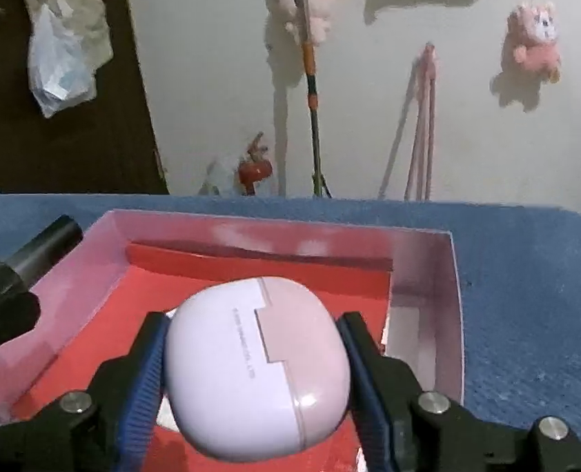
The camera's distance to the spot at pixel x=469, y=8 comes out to 111cm.
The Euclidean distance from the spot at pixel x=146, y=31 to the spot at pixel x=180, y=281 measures 136cm.
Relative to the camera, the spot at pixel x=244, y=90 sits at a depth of 147cm.
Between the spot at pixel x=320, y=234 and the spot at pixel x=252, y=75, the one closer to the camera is the spot at pixel x=320, y=234.
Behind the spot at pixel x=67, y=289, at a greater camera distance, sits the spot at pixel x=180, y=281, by 6cm.
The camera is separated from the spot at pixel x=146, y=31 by 140cm.
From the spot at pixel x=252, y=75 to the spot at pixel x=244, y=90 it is 7cm.
